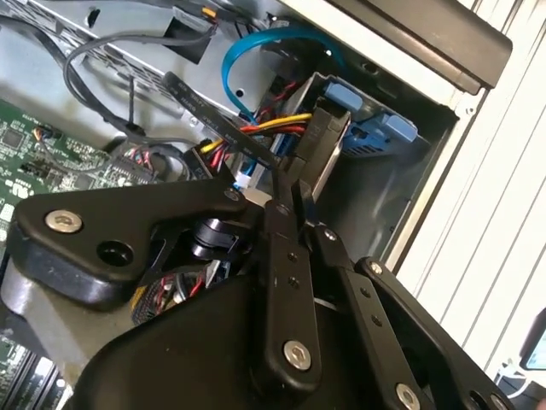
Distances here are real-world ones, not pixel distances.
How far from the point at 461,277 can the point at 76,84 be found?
405 mm

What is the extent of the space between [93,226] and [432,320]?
9.5 cm

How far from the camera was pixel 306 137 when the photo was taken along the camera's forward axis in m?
0.15

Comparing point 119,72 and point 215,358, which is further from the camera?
point 119,72

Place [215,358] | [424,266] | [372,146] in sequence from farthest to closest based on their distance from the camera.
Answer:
[424,266]
[372,146]
[215,358]

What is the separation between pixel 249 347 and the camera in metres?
0.07

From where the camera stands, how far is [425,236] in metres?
0.35

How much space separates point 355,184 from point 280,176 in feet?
0.34

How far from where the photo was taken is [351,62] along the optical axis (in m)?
0.16

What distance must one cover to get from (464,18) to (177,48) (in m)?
0.15

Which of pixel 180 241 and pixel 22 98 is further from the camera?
pixel 22 98

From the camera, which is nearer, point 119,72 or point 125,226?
point 125,226

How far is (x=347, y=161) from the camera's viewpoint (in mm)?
263

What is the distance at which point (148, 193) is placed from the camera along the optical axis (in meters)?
0.09

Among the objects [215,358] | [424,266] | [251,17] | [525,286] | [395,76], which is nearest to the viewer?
[215,358]

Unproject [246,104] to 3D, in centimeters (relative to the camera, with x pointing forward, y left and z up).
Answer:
(20.1, 1.6, 6.0)

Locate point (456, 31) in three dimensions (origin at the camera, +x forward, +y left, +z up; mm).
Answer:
(143, -79, 74)

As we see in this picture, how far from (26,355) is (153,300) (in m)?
0.14

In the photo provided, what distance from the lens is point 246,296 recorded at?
0.270ft

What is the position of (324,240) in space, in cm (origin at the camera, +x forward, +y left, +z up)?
(11.6, -1.8, -1.2)

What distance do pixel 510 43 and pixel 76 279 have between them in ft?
0.62

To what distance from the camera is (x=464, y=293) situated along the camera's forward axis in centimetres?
36.4

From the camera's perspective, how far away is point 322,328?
3.24 inches
